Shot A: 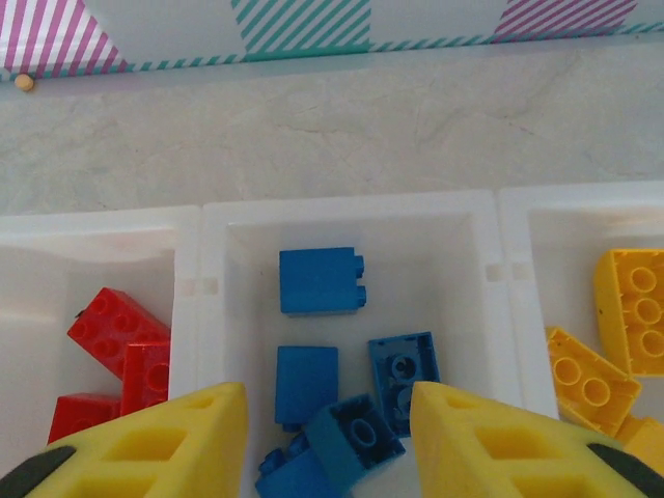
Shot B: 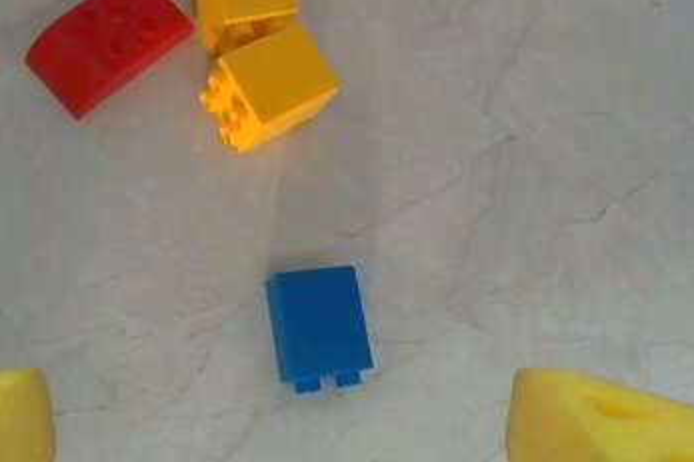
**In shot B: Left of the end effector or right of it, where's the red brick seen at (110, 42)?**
Should be left.

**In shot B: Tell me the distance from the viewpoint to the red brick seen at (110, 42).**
I'd estimate 29.7 centimetres.

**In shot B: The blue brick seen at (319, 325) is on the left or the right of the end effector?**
Pretty sure it's right.

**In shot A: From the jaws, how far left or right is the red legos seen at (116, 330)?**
Looks like 11.3 centimetres left.

